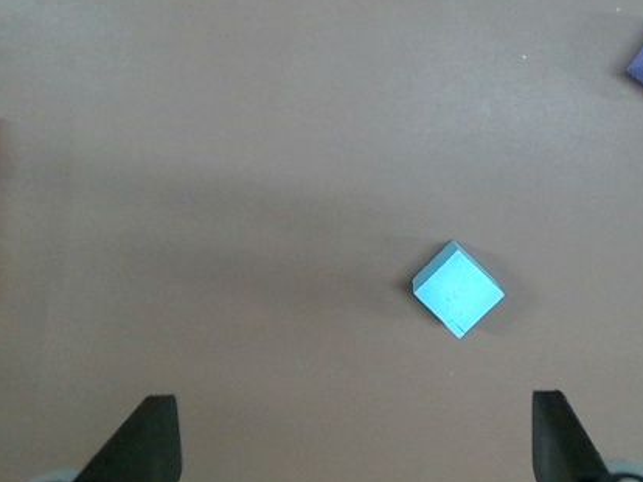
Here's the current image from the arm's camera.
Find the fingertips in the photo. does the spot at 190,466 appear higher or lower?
Lower.
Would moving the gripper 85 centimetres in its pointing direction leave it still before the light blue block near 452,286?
No.
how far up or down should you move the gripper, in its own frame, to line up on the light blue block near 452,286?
8.3 centimetres down.
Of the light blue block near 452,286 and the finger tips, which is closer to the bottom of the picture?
The finger tips.
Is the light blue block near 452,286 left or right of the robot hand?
Right.
